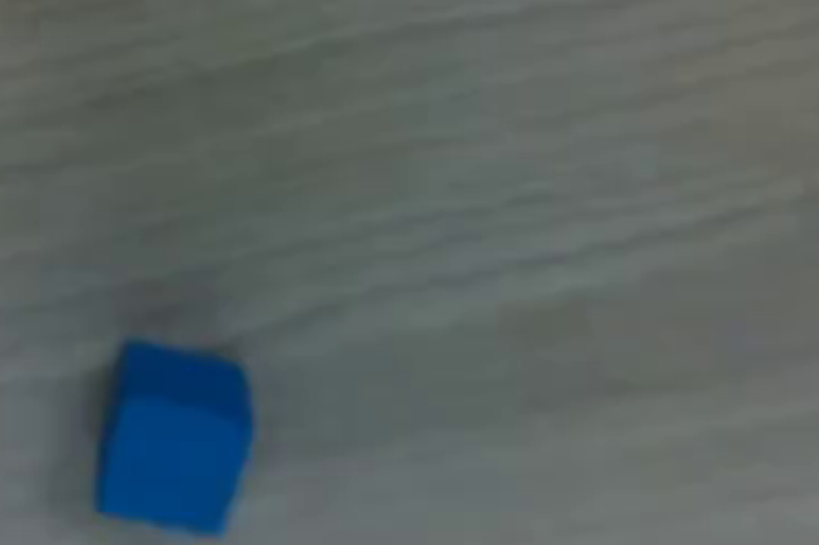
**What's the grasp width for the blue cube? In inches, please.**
1.1 inches.

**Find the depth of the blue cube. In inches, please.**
9.9 inches.

